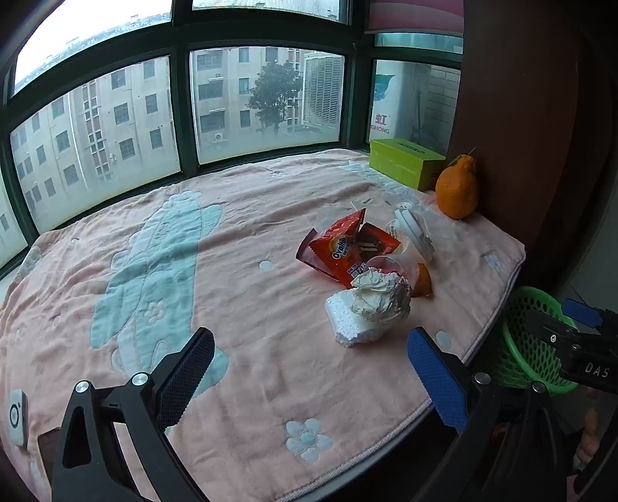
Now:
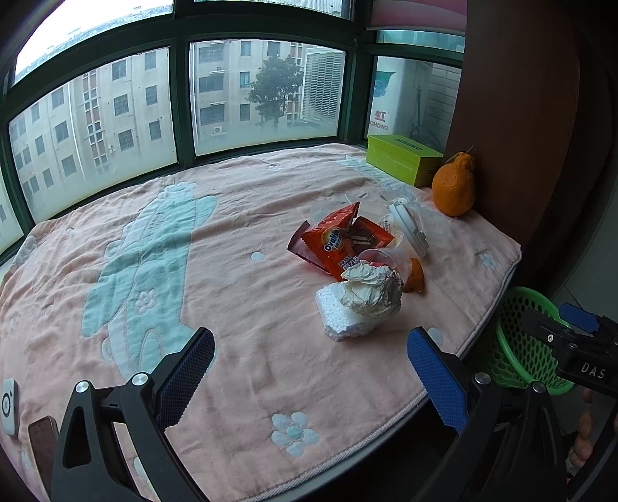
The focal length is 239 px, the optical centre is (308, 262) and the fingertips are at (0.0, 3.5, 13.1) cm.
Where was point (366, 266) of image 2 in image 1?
[375, 273]
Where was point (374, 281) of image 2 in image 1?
[383, 288]
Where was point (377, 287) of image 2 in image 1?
[386, 294]
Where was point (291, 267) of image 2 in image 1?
[300, 275]
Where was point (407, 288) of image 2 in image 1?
[415, 293]
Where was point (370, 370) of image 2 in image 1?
[381, 376]
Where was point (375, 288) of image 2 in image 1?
[385, 295]
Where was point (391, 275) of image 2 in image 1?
[400, 282]
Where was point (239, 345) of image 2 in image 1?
[251, 354]
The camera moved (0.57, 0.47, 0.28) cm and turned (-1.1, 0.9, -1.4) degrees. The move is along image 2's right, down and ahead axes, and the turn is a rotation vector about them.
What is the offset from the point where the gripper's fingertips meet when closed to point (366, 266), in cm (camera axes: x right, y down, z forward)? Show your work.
Match in image 1: (375, 273)
Lens distortion: small
With the camera's turn undone = (375, 273) rotated by (1.1, -0.9, 1.4) degrees = (371, 270)
Parallax in x = 371 − 366 = 5 px, too small to triangulate
Estimated depth ≈ 22.4 cm
Right of the camera = (x − centre x) × depth ÷ focal length = (366 − 308) × 22.4 ÷ 239 = 5.4 cm
Down from the camera = (y − centre y) × depth ÷ focal length = (266 − 262) × 22.4 ÷ 239 = 0.4 cm
Offset = (right, down, depth) − fingertips = (5.4, 0.4, 22.4) − (0.0, 3.5, 13.1) = (5.4, -3.1, 9.3) cm
Between the fingers? no
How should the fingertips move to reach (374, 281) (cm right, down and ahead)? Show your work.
Match in image 1: (383, 288)
Lens distortion: small
With the camera's turn undone = (383, 288) rotated by (1.1, -0.9, 1.4) degrees = (378, 285)
Parallax in x = 378 − 374 = 4 px, too small to triangulate
Estimated depth ≈ 21.0 cm
Right of the camera ≈ 6.0 cm
Down from the camera ≈ 1.7 cm
Offset = (right, down, depth) − fingertips = (6.0, 1.7, 21.0) − (0.0, 3.5, 13.1) = (6.0, -1.8, 7.9) cm
Between the fingers? no
